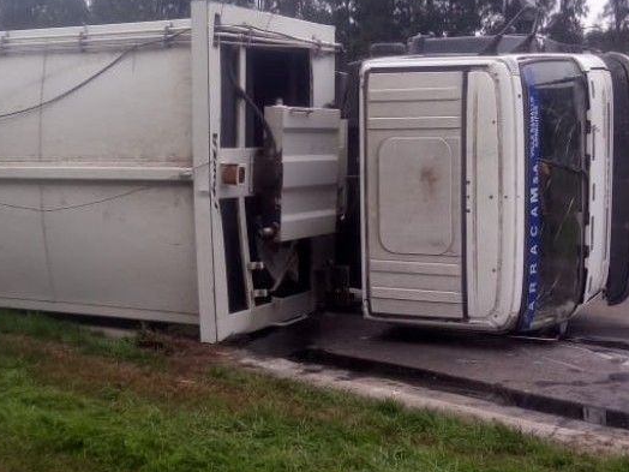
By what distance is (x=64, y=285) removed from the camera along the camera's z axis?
840 centimetres

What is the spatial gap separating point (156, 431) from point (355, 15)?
2563cm

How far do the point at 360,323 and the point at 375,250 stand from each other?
4.62ft

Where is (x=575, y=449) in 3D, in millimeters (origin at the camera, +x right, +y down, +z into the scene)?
(1265, 1036, 5399)

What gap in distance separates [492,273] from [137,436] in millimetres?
2986

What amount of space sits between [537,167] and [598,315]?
2.58m

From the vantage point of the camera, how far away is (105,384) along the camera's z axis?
6.51 meters

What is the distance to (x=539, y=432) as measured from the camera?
5.76 metres

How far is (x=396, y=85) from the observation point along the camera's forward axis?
24.4 ft

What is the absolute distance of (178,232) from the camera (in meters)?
7.72

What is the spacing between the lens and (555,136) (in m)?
7.60

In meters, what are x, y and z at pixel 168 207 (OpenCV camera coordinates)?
(-1.04, -0.20, 7.71)

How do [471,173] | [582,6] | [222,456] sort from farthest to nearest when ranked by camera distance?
[582,6], [471,173], [222,456]

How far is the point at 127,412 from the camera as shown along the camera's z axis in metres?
5.83

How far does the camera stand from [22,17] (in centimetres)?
3731

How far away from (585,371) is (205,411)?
8.99 feet

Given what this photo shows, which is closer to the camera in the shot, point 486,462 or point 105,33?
point 486,462

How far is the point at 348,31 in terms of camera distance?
2960 centimetres

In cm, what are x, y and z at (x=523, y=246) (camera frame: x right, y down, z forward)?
(139, 7, 730)

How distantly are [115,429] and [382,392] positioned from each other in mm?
1887

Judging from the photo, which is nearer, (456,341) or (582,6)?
(456,341)

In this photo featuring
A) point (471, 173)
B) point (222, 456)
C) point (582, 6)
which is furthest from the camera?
point (582, 6)

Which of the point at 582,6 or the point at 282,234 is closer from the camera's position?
the point at 282,234
